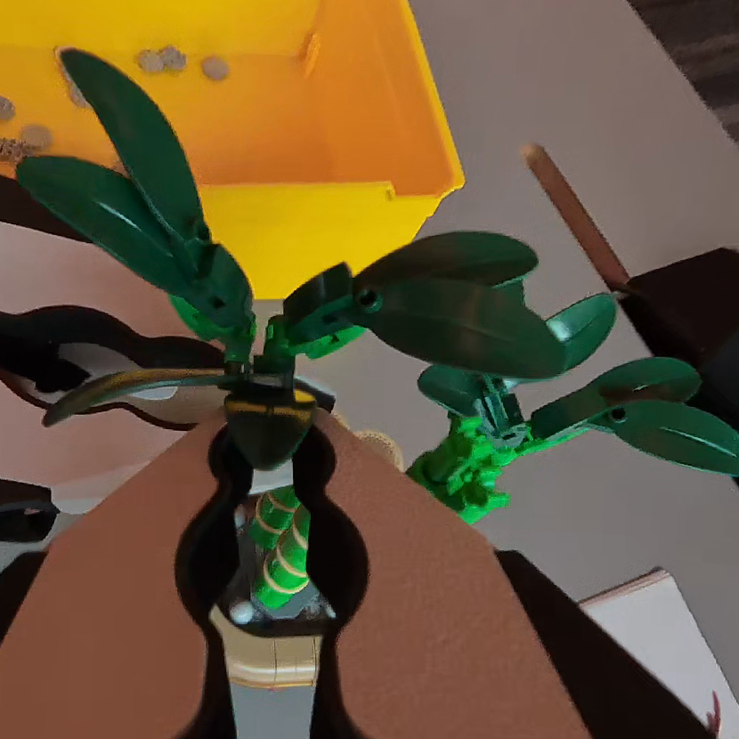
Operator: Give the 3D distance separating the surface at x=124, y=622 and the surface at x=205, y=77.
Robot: Approximately 453 mm.
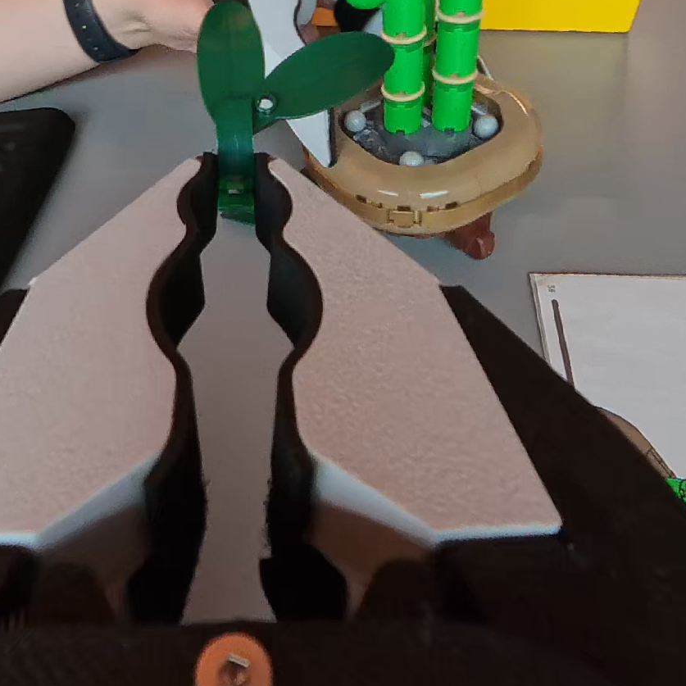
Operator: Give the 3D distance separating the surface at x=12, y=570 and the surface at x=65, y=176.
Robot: Approximately 346 mm.
